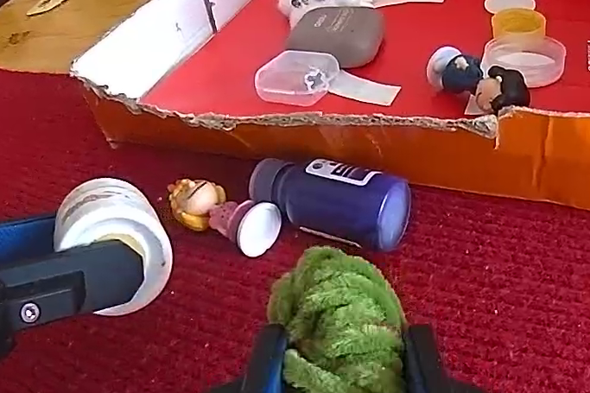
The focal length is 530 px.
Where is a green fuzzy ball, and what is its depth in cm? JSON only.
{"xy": [340, 351], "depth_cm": 10.4}
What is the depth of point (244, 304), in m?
0.185
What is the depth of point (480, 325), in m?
0.164
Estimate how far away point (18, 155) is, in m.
0.279
